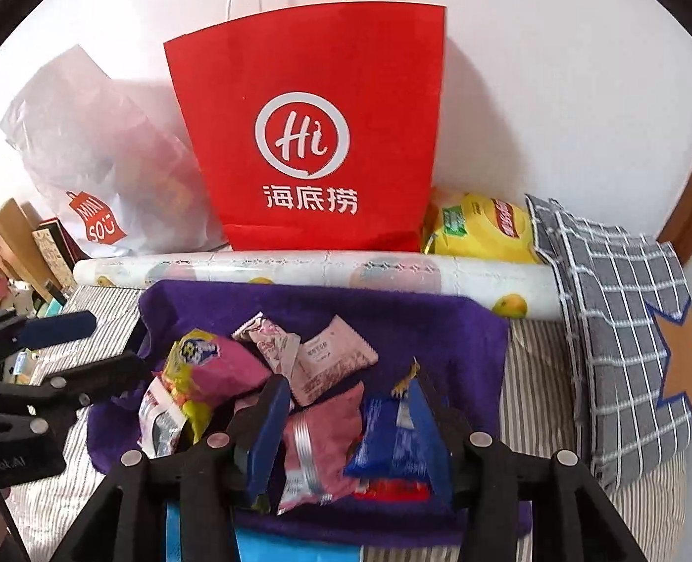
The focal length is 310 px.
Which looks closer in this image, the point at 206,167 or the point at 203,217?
the point at 206,167

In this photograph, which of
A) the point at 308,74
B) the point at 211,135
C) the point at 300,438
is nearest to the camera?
the point at 300,438

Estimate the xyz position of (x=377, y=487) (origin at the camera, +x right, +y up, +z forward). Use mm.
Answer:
(22, -141, 175)

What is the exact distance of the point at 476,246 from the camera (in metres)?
0.31

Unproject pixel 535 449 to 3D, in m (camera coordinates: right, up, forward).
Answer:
(0.166, -0.144, 0.198)

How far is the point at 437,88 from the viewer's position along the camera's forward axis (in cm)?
18.1

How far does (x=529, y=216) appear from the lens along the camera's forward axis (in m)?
0.34

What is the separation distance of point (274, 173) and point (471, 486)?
0.920 feet

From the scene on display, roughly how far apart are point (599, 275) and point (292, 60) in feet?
1.20

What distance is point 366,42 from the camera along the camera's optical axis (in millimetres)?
165

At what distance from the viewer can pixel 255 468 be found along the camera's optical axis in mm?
69

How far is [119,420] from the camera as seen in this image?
8.07 inches

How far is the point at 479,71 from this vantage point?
251mm

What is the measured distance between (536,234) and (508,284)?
0.357 feet

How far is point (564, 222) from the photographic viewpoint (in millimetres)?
246

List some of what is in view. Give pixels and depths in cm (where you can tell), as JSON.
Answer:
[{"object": "checked grey cushion", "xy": [621, 336]}, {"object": "pink packet", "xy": [324, 435], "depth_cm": 17.5}, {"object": "yellow bag", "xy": [483, 227], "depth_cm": 31.9}, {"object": "blue packet", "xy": [394, 445], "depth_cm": 14.7}]

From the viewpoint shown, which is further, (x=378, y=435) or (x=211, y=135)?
(x=211, y=135)

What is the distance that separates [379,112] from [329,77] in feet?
0.16
